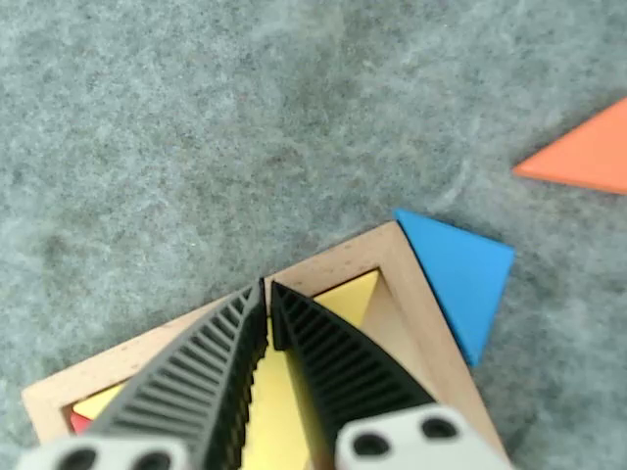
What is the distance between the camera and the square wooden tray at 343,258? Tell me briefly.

Roughly 11.9 centimeters from the viewpoint.

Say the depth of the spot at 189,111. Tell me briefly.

Roughly 12.6 centimeters from the viewpoint.

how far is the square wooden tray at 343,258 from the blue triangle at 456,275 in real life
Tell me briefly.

Around 2.9 centimeters, point to point.

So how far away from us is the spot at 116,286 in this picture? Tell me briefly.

Roughly 12.9 centimeters.

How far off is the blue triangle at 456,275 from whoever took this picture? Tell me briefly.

Around 11.4 centimeters.

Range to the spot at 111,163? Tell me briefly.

Roughly 12.9 centimeters from the viewpoint.

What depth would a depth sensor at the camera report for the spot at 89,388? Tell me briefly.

It's 12.9 centimeters away.

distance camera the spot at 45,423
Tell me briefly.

Around 13.0 centimeters.

